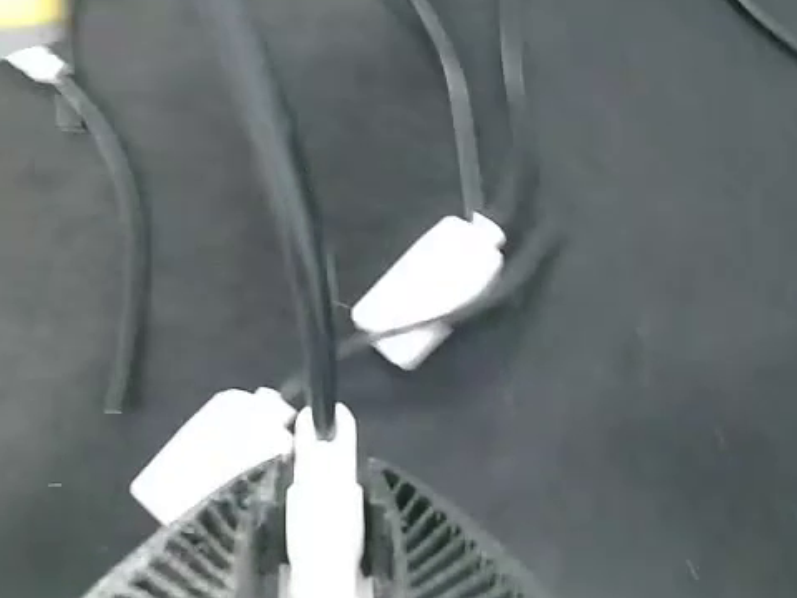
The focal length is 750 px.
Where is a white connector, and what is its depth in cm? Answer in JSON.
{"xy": [430, 281], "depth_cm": 24.8}
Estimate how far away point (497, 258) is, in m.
0.254
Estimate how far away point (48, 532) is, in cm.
27.0
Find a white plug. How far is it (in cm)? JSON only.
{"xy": [322, 568], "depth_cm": 11.8}
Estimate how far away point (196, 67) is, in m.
0.278
